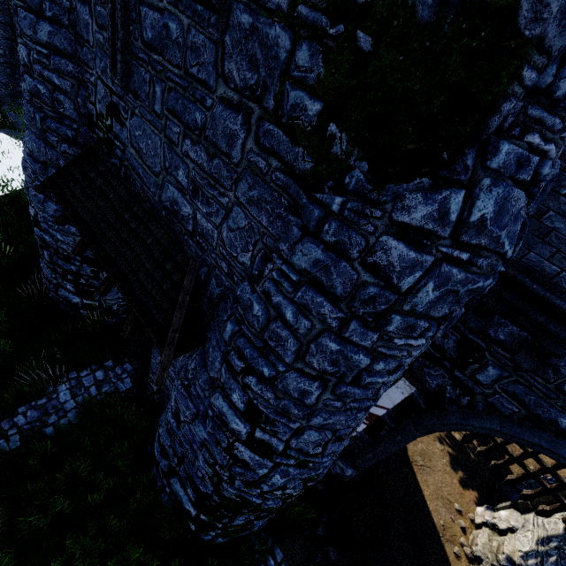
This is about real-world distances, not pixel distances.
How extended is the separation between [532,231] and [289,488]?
5.90 metres

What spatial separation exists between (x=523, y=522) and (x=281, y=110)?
45.6 feet

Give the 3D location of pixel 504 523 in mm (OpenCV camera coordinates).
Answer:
(7424, 8077, 9484)

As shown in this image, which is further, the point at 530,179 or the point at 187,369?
the point at 187,369

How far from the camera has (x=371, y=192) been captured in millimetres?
2730

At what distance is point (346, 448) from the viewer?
8805 millimetres

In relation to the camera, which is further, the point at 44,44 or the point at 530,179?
the point at 44,44

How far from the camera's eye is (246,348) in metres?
4.23

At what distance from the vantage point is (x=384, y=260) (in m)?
2.80

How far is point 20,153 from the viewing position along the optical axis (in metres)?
15.4

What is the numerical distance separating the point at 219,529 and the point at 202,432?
3.60 m

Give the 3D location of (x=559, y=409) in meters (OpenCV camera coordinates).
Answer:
(4.83, 2.22, 4.94)

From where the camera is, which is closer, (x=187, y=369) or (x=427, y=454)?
(x=187, y=369)

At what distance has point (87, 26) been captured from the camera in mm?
5484

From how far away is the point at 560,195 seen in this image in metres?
3.85

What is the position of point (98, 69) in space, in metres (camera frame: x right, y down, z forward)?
(-3.70, -4.28, 5.67)

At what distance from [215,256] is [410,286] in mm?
3188

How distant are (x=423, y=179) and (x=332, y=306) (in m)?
1.58

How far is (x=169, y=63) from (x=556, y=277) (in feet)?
21.3

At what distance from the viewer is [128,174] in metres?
6.12

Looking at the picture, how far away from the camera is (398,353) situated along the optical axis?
3.40 m

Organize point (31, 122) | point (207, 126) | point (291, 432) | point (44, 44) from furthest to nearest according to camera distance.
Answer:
point (31, 122), point (44, 44), point (291, 432), point (207, 126)

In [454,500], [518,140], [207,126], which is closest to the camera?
[518,140]
